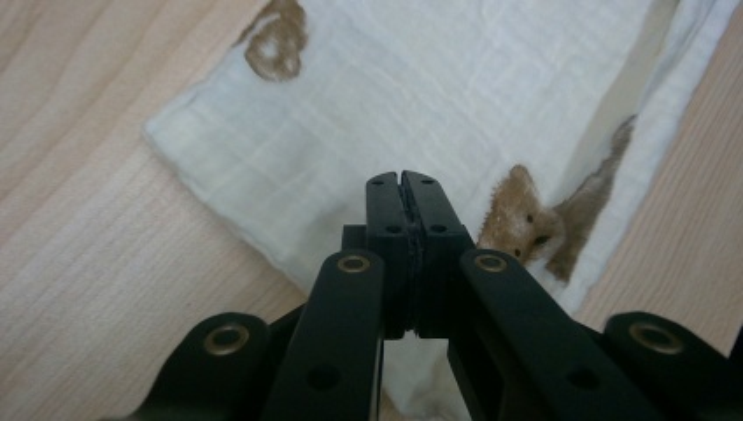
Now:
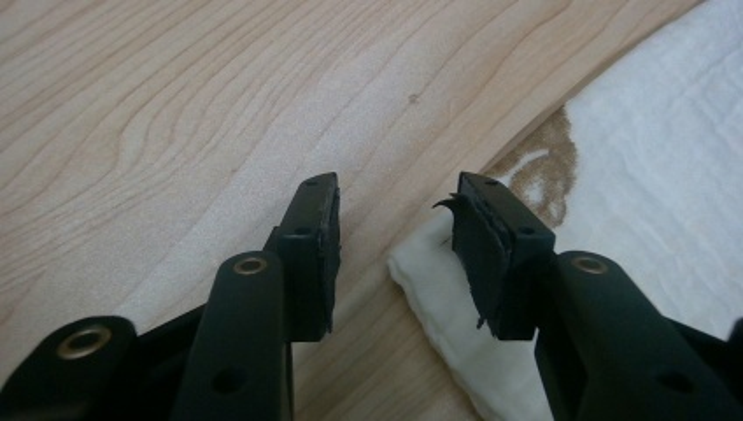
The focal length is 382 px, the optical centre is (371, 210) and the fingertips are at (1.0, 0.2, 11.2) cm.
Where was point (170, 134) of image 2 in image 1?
out of view
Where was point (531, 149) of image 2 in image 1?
[264, 15]
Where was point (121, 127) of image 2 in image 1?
out of view
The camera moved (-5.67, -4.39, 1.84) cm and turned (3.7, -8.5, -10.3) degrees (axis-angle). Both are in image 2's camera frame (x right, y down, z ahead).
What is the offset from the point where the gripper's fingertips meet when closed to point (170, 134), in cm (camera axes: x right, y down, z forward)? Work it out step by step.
Match in image 1: out of view, so can't triangulate
Depth by eye ≈ 11.9 cm
Right of the camera = (x − centre x) × depth / focal length = (170 − 371) × 11.9 / 382 = -6.3 cm
Down from the camera = (y − centre y) × depth / focal length = (134 − 210) × 11.9 / 382 = -2.4 cm
Offset = (right, down, depth) − fingertips = (-6.3, -2.4, 11.9) − (1.0, 0.2, 11.2) = (-7.3, -2.6, 0.7) cm
Between the fingers? no
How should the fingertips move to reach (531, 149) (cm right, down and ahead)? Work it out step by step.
Match in image 1: (264, 15)
Lens distortion: small
With the camera's turn undone = (264, 15) rotated by (-3.7, 8.5, 10.3) degrees = (357, 39)
Disparity in x = 357 − 531 = -174 px
Pixels from centre = 357 − 371 = -14 px
Depth = (focal length × move right − pixels from centre × move ahead) / disparity = (382 × (-5.67) − (-14) × 1.84) / (-174) = (-2165.94 − (-25.76)) / (-174) = -2140.18 / (-174) = 12.3 cm
Right of the camera = (x − centre x) × depth / focal length = (531 − 371) × 12.3 / 382 = 5.2 cm
Down from the camera = (y − centre y) × depth / focal length = (149 − 210) × 12.3 / 382 = -2.0 cm
Offset = (right, down, depth) − fingertips = (5.2, -2.0, 12.3) − (1.0, 0.2, 11.2) = (4.2, -2.2, 1.1) cm
Between the fingers? no
